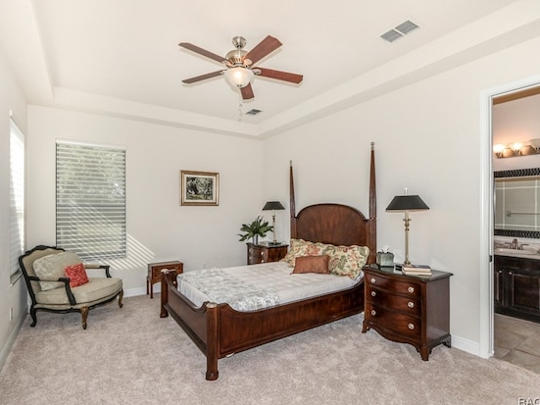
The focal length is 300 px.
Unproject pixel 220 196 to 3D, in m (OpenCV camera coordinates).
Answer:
(-1.03, -0.12, 6.29)

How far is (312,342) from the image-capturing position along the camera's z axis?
3.43 meters

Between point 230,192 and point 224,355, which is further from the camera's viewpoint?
point 230,192

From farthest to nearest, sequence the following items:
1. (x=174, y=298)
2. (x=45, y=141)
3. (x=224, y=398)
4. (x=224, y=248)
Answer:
(x=224, y=248) → (x=45, y=141) → (x=174, y=298) → (x=224, y=398)

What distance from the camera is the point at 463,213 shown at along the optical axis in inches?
129

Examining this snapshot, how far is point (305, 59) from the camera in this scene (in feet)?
11.7

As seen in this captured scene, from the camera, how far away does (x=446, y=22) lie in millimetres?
2830

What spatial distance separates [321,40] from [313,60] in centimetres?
42

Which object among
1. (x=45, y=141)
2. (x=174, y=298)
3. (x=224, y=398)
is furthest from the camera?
(x=45, y=141)

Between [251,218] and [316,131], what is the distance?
245cm

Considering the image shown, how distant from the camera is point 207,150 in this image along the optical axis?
6138 millimetres

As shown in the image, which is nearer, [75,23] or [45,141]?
[75,23]

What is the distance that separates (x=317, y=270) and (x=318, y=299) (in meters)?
0.66

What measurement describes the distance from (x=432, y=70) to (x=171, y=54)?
2925 mm

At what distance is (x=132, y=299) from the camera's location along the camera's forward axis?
5.05 metres

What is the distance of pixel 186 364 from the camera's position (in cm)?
298

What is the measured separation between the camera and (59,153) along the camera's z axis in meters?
4.82

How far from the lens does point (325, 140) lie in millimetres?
5061

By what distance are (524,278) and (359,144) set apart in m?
2.85

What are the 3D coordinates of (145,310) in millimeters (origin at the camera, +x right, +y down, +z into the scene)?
(-1836, 1592, 4513)

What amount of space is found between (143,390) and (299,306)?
5.49 feet

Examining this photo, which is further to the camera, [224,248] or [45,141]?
[224,248]

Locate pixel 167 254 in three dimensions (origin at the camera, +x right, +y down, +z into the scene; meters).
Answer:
(-1.92, 0.97, 5.70)
